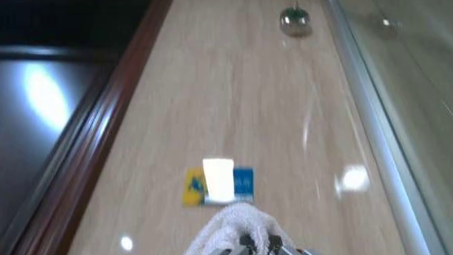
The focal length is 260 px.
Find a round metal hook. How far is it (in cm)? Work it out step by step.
Pixel: (294, 18)
Endpoints: (280, 22), (310, 19)
Size in the image = √((310 − 280)² + (22 − 19)²) = 30 px
Physical size ≈ 8.9 cm
Distance from the camera = focal length × physical size ÷ size in the image = 260 × 8.9 ÷ 30 = 77.1 cm
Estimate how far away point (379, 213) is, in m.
0.414
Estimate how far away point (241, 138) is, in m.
0.511
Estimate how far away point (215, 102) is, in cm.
57.5
